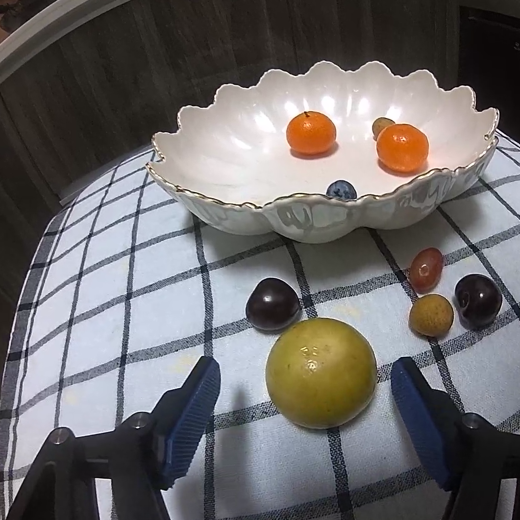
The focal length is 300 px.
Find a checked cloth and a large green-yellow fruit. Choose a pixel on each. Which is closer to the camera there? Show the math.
Checked cloth: pixel (132, 289), depth ~ 19.9 cm
Large green-yellow fruit: pixel (320, 371), depth ~ 10.8 cm
Comparison: 10.8 < 19.9
Answer: large green-yellow fruit
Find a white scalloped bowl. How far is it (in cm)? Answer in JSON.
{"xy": [228, 163], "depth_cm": 27.0}
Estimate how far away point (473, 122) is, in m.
0.196
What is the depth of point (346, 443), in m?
0.122
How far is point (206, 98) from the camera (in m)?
0.489
